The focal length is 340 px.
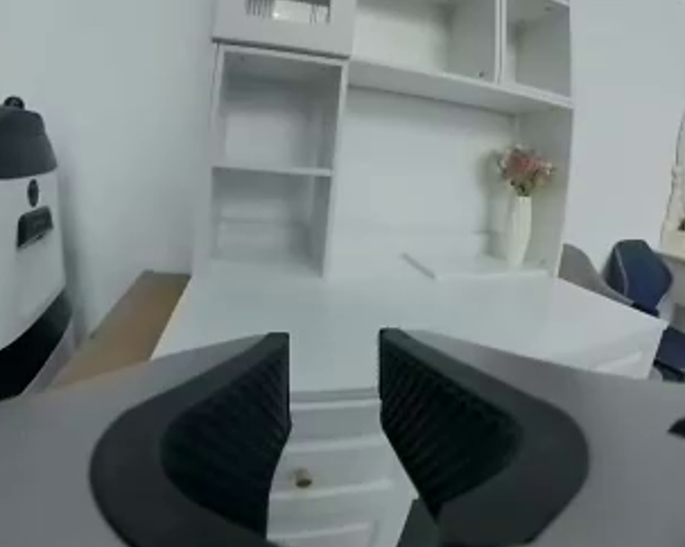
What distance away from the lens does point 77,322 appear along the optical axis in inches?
35.74

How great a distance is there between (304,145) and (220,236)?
34.6cm

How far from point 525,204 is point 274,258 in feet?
2.498

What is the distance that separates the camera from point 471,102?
3.029ft

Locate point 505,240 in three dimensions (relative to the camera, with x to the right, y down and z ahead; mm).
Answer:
(523, -87, 1050)

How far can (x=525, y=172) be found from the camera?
91.4 cm

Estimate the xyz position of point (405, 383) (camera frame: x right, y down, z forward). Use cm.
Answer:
(2.0, 3.5, 11.0)

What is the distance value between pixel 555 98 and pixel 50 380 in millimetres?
1389

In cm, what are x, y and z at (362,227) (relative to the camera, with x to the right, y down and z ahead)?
(6.1, -13.6, 101.2)

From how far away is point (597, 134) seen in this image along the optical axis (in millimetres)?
1161

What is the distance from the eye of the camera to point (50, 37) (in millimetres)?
614

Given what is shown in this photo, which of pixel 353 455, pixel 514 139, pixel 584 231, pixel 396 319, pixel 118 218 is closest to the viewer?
pixel 353 455

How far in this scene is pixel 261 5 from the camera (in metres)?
0.530

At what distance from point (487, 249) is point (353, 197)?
0.510 m

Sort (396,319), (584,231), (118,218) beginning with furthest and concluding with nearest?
(584,231)
(118,218)
(396,319)

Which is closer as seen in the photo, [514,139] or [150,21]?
[150,21]

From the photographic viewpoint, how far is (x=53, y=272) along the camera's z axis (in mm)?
642

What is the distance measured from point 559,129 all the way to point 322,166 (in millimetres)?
728

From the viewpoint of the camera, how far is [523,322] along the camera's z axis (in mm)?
659

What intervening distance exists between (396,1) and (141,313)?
1080 mm

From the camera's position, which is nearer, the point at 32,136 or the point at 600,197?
the point at 32,136

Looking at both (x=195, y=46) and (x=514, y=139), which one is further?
(x=514, y=139)

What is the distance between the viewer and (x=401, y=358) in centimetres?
11.0
